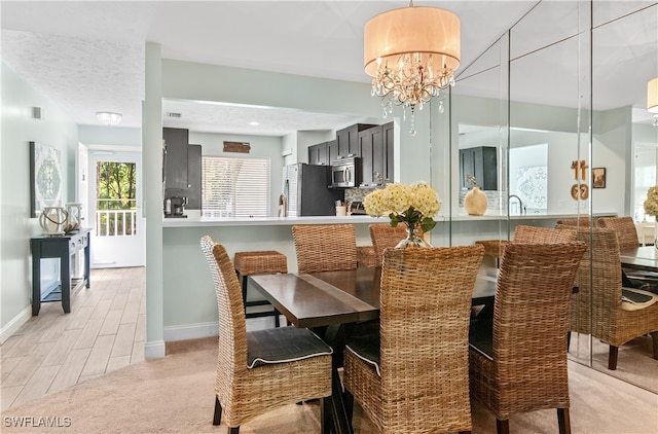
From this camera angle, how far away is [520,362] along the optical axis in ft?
6.36

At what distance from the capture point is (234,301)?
1.81m

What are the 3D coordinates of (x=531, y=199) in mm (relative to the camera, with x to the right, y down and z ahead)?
(1865, -166, 3900)

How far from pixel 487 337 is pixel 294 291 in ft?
3.40

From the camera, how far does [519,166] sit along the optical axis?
3969mm

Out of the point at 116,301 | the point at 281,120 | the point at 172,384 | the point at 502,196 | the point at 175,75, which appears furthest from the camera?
the point at 281,120

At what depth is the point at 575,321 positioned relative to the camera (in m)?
3.29

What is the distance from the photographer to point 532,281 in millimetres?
1860

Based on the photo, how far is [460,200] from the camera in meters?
4.68

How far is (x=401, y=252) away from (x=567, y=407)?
4.12 ft

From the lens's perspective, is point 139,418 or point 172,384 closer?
point 139,418

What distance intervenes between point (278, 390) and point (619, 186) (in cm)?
273

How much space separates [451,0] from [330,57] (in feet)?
3.65

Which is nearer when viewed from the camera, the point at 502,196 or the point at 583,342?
the point at 583,342

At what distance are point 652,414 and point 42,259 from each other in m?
5.66

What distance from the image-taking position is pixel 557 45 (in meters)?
3.42

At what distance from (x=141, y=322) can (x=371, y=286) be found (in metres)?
2.89

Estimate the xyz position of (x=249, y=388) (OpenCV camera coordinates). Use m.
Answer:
(-0.35, 0.75, 1.85)

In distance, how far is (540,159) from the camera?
378cm

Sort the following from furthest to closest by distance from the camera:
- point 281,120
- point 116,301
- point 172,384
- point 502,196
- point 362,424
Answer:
point 281,120, point 116,301, point 502,196, point 172,384, point 362,424

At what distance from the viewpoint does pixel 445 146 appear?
4.70 meters

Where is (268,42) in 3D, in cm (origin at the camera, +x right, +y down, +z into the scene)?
(-47, -136, 330)

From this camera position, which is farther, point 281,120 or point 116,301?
point 281,120
